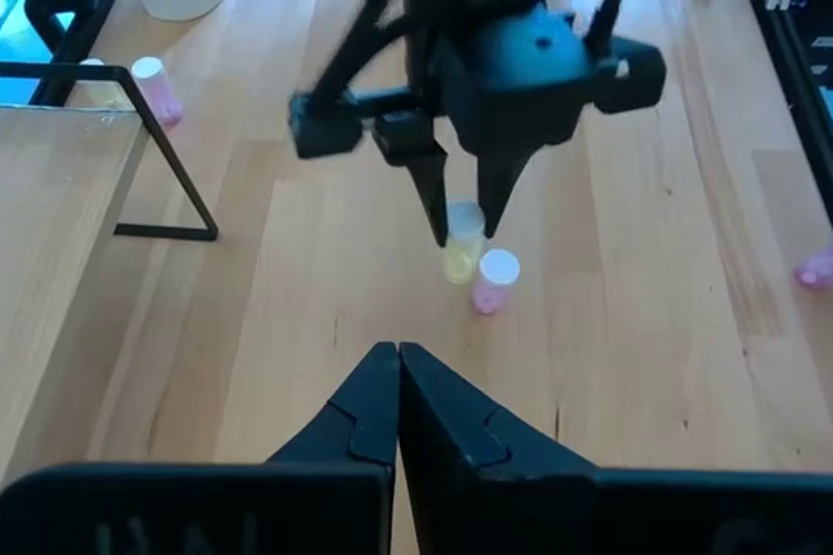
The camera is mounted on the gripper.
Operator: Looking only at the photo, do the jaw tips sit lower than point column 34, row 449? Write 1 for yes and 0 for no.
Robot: 0.
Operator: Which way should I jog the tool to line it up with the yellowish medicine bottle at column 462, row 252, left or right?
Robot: Confirmed: right.
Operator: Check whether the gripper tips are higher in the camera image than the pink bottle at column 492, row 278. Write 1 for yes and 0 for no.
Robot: 0.
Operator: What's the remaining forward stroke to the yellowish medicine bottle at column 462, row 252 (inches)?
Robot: Around 8.3 in to go.
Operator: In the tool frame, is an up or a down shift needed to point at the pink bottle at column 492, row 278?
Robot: In the tool frame, pointing straight at the pink bottle at column 492, row 278 requires the gripper to move down.
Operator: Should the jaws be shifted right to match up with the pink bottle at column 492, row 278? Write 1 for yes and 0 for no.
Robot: 1
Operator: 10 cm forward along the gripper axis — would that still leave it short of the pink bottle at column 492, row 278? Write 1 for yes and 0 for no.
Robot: 1
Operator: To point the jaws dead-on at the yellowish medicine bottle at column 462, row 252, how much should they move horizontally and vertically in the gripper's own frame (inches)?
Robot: Move the gripper 2.3 in to the right and 1.4 in down.
